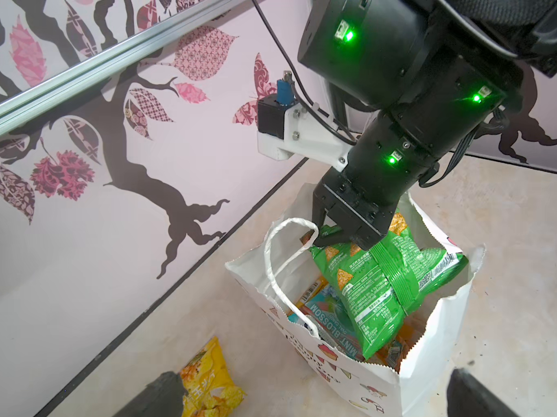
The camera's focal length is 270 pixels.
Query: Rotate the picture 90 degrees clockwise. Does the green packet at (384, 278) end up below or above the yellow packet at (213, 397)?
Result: below
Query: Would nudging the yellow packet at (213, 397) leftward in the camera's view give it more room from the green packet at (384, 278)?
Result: yes
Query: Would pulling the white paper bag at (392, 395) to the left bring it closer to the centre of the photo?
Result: yes
